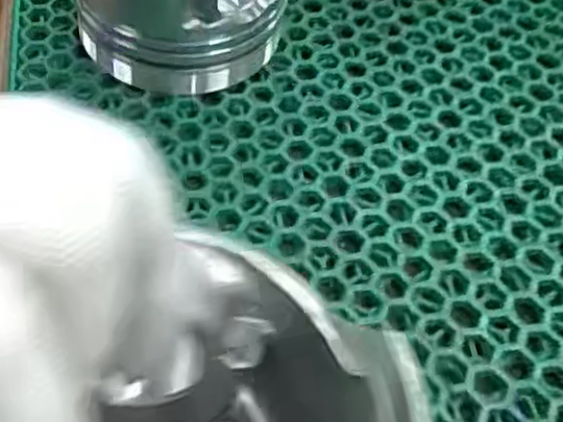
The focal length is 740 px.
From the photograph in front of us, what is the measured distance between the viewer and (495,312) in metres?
0.265

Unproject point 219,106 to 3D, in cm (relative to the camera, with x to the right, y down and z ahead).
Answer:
(-2.6, -4.3, 30.1)

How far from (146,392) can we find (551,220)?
0.170 meters

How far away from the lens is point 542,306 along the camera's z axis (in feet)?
0.878

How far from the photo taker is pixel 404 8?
0.347m

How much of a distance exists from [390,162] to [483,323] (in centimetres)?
6.8

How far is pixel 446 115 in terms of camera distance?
0.312m

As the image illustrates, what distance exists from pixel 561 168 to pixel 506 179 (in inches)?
0.90

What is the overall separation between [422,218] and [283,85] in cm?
7.9

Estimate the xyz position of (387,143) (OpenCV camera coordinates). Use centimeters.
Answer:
(4.0, -2.8, 30.0)

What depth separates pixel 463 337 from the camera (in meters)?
0.259

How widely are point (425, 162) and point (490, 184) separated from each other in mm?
24

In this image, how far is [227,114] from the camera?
29.9 cm

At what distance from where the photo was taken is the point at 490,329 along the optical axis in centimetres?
26.1

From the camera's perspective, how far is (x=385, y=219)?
28.0 cm

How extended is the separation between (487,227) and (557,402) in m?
0.062

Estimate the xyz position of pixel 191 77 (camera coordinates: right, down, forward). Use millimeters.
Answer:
(-37, -54, 293)

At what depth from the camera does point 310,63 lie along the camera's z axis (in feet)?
1.047
